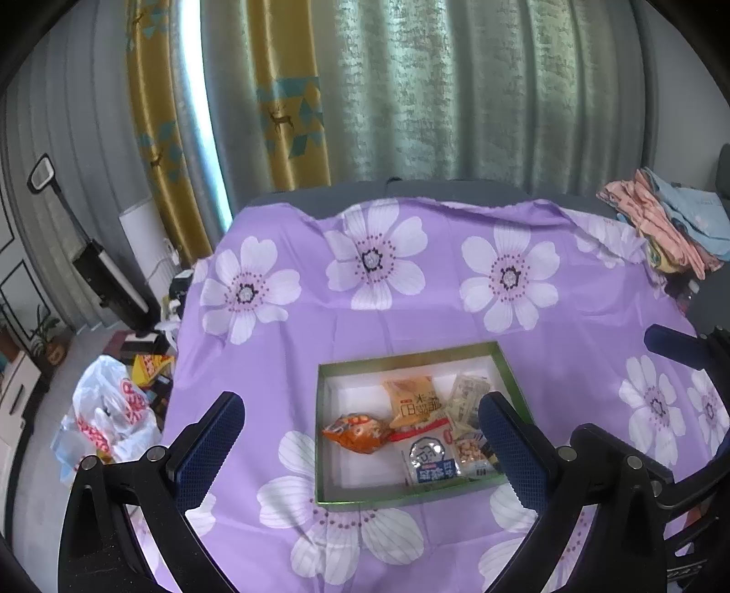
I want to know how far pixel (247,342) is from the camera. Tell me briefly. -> About 51.6 centimetres from the camera.
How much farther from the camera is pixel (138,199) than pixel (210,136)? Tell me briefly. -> Close to 13.3 centimetres.
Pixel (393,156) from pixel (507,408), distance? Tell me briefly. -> Just about 94.9 centimetres.
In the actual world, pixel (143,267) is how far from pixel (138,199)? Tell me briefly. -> Estimated: 31.8 centimetres.
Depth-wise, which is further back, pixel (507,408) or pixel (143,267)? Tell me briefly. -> Pixel (143,267) is the farther one.
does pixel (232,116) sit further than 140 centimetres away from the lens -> no
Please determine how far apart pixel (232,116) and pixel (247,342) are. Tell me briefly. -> It comes to 76.0 centimetres.
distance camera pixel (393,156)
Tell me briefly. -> I'd estimate 85.1 centimetres.
